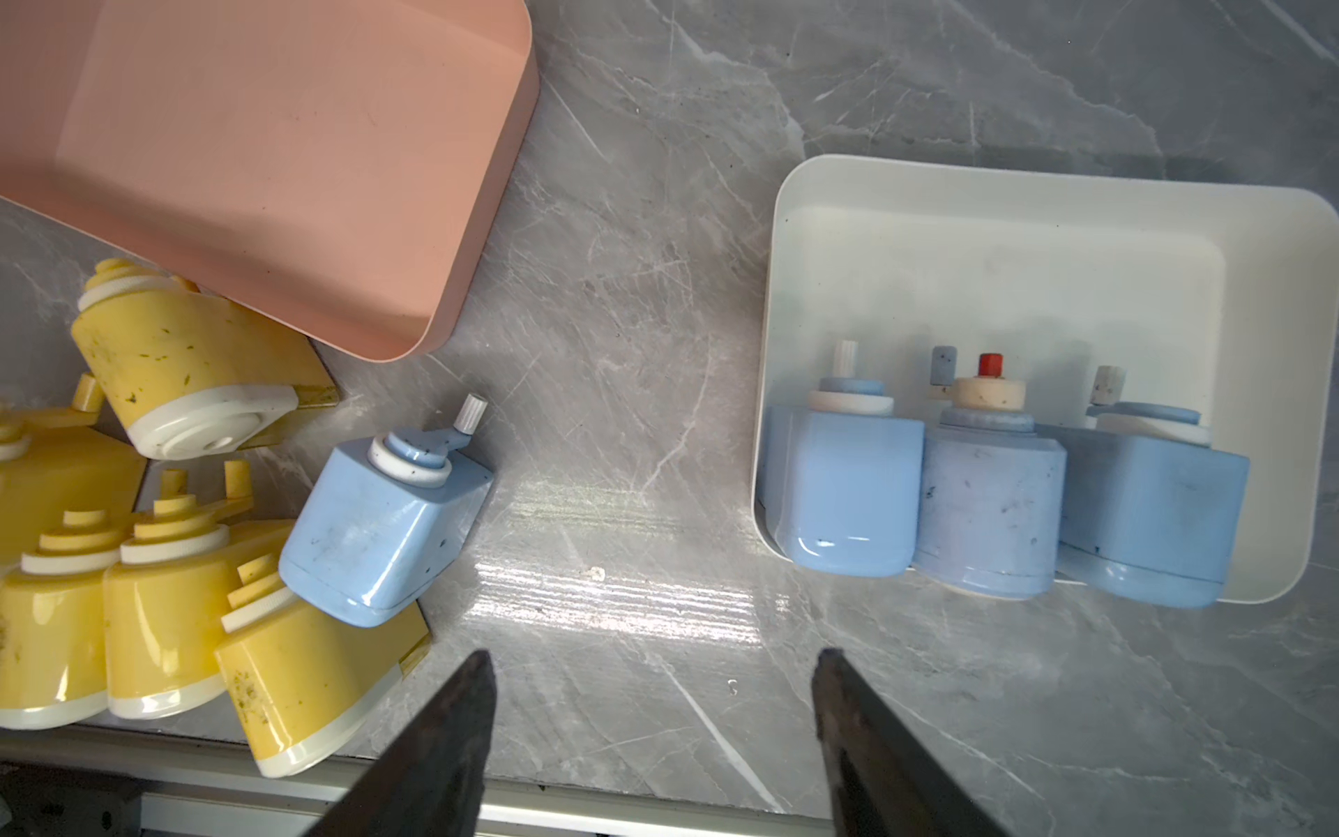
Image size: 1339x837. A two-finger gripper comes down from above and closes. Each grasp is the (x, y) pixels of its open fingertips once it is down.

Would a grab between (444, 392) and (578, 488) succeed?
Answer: No

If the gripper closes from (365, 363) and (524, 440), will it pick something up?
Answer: No

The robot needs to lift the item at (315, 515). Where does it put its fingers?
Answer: [[394, 417], [419, 612]]

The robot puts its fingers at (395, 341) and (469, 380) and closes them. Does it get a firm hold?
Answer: No

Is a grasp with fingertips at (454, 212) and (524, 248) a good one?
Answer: Yes

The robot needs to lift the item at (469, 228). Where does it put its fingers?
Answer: [[457, 182], [527, 259]]

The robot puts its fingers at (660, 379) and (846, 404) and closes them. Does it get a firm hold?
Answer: No

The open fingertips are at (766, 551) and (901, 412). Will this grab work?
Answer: Yes

